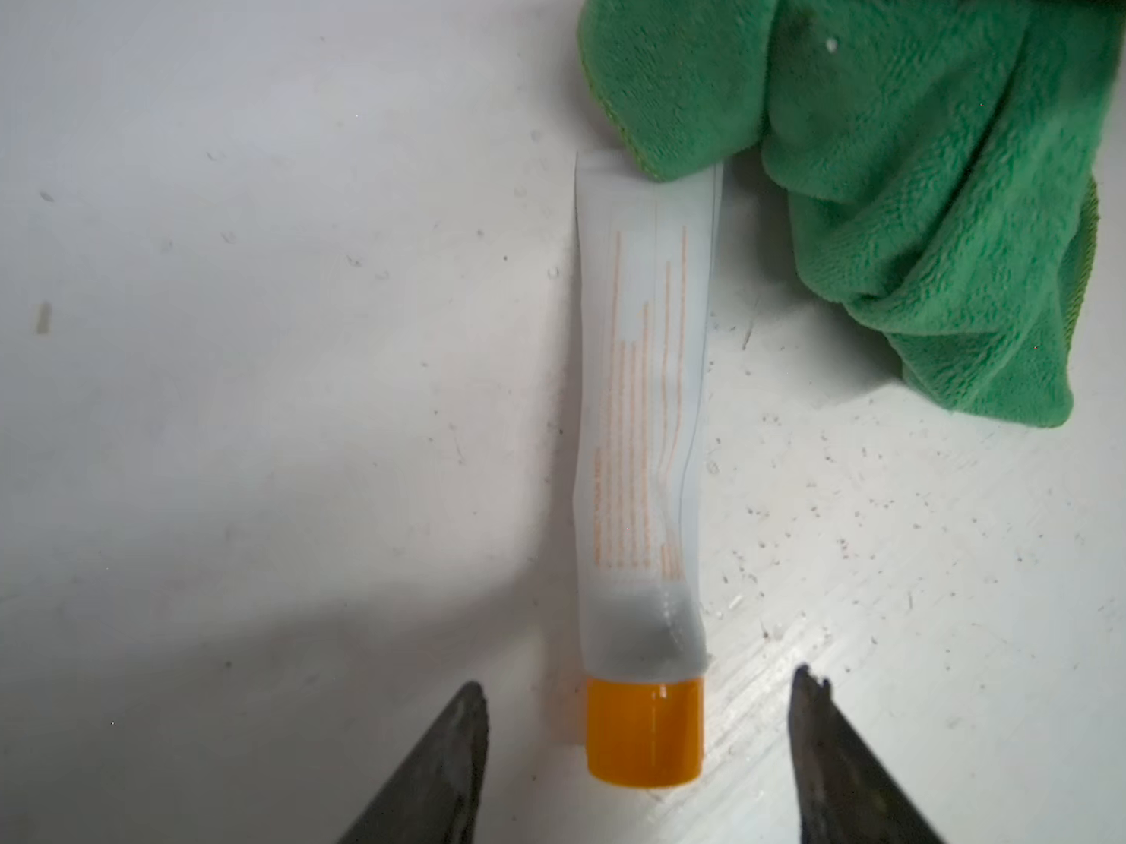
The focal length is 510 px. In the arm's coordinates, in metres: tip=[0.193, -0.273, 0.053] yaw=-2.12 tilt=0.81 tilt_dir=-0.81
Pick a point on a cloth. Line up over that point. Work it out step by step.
Cloth: pixel (932, 200)
Going straight down, the gripper lands at: (612, 684)
Error right in the picture ≈ 0.063 m
Error up in the picture ≈ 0.097 m
Picture right, in the arm's axes = (cos(yaw), sin(yaw)) = (cos(-2.12), sin(-2.12)) = (-0.522, -0.853)
Picture up, in the arm's axes = (-sin(yaw), cos(yaw)) = (0.853, -0.522)
Move = error right × picture right + error up × picture up = 0.063 × (-0.522, -0.853) + 0.097 × (0.853, -0.522) = (0.050, -0.104) m
New position = tip + move = (0.193, -0.273) + (0.050, -0.104) = (0.243, -0.377) m
Distance to move = √(0.050² + (-0.104)²) = 0.115 m
Lined up to begin with (within 0.02 m)? 0.115 ≥ 0.02, so no
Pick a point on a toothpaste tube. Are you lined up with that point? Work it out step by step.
Toothpaste tube: pixel (642, 405)
Going straight down, the gripper lands at: (612, 684)
Error right in the picture ≈ 0.009 m
Error up in the picture ≈ 0.063 m
Picture right, in the arm's axes = (cos(yaw), sin(yaw)) = (cos(-2.12), sin(-2.12)) = (-0.522, -0.853)
Picture up, in the arm's axes = (-sin(yaw), cos(yaw)) = (0.853, -0.522)
Move = error right × picture right + error up × picture up = 0.009 × (-0.522, -0.853) + 0.063 × (0.853, -0.522) = (0.049, -0.041) m
New position = tip + move = (0.193, -0.273) + (0.049, -0.041) = (0.242, -0.314) m
Distance to move = √(0.049² + (-0.041)²) = 0.064 m
Lined up (within 0.02 m)? 0.064 ≥ 0.02, so no
